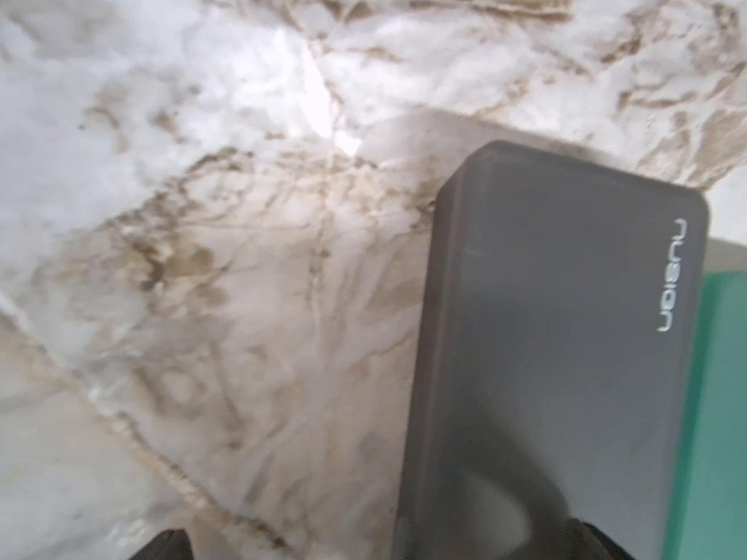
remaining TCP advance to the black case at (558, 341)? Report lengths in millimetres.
18 mm
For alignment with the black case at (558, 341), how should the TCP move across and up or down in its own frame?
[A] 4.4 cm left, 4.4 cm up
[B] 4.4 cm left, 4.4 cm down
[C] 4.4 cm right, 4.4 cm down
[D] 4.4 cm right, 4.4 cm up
D
